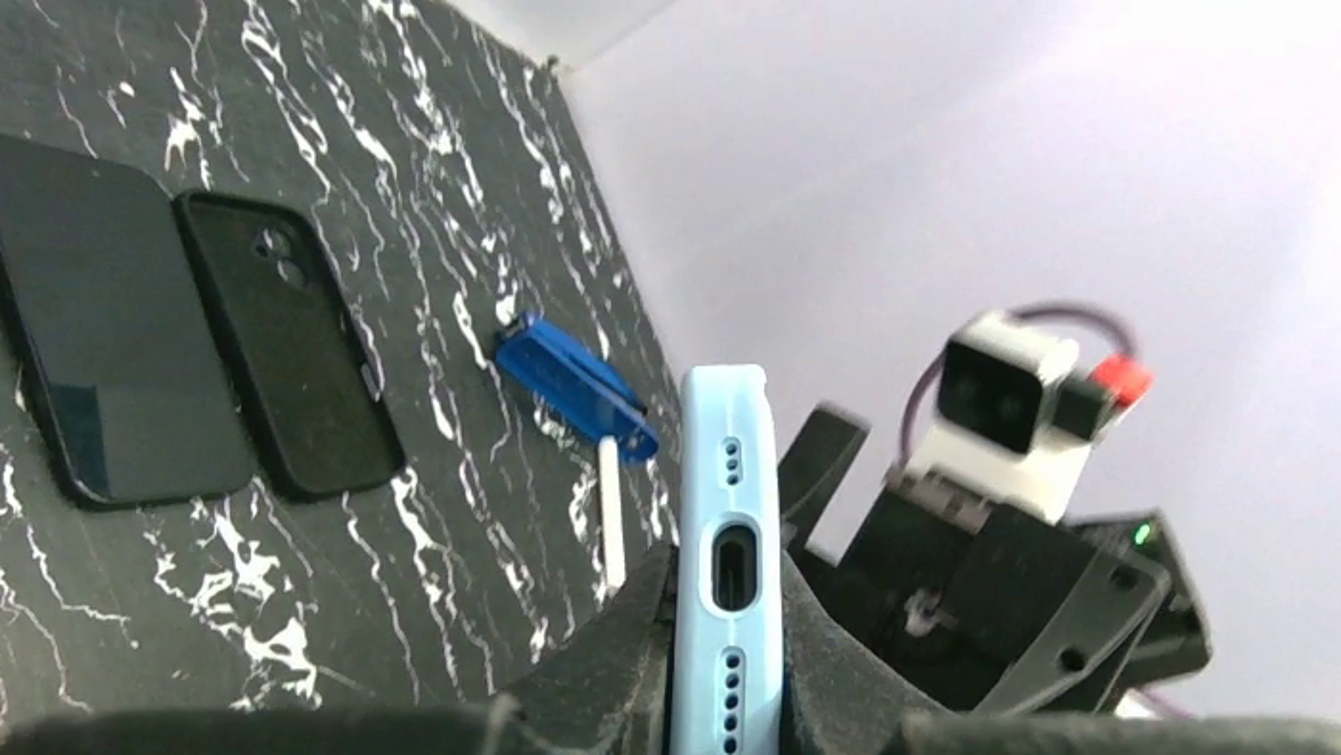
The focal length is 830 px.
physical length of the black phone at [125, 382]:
14.8 cm.
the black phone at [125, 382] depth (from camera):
31.4 cm.
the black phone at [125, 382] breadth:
7.5 cm.
